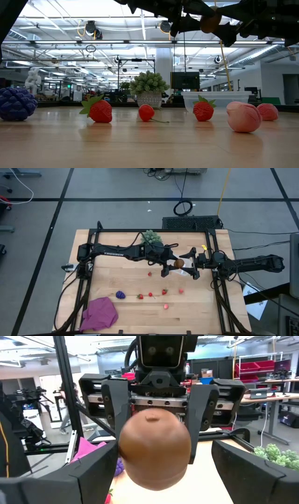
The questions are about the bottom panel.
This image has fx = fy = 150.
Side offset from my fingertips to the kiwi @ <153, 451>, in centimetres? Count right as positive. -0.8
